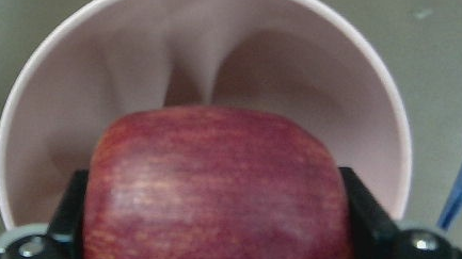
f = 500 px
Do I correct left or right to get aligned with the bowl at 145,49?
left
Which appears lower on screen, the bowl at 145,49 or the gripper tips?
the gripper tips
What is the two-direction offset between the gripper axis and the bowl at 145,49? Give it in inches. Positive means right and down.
[-0.9, -1.6]
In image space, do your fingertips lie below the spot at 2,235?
no
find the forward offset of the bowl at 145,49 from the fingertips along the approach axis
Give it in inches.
1.6
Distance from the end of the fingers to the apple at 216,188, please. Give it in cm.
4.0
